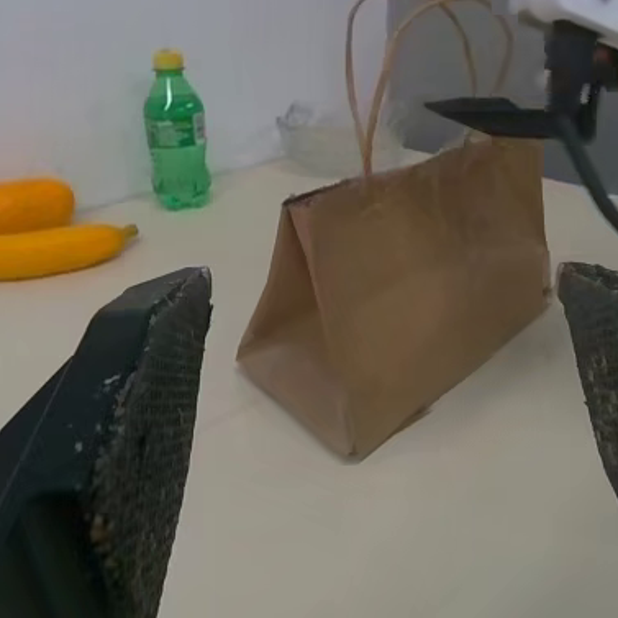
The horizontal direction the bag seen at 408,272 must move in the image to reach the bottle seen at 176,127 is left.
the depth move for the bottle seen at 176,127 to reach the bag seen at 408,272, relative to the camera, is closer
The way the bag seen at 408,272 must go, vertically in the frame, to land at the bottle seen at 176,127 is up.
